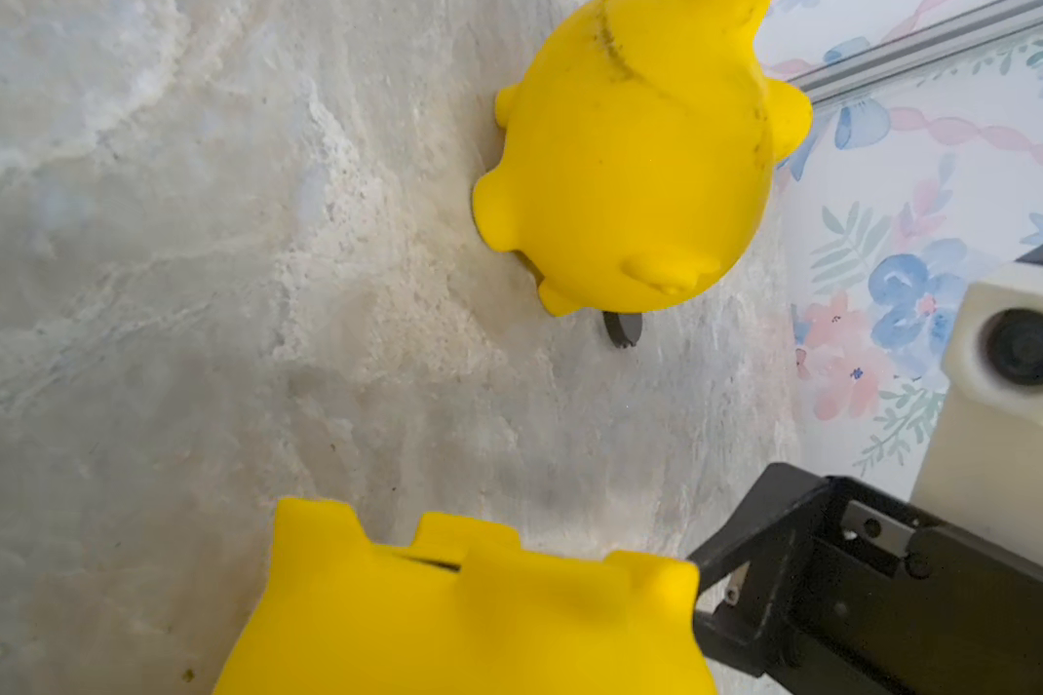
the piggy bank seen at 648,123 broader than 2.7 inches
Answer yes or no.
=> Yes
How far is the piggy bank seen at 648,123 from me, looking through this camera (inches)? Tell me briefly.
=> Estimated at 8.2 inches.
